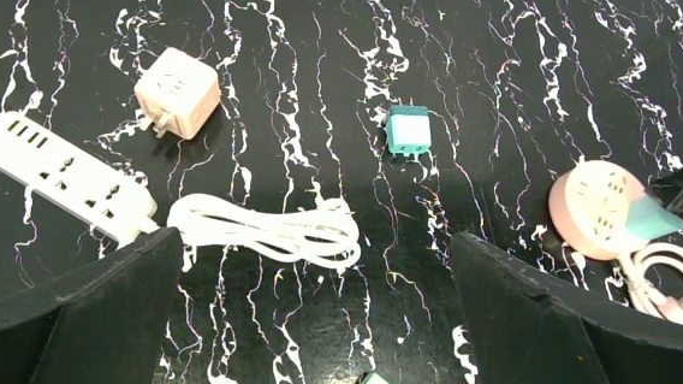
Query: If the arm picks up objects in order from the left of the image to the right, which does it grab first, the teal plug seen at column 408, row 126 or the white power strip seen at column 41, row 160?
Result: the white power strip
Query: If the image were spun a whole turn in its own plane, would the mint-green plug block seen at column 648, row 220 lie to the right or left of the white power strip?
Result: right
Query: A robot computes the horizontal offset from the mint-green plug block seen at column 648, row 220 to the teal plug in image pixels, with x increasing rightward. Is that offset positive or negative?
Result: negative
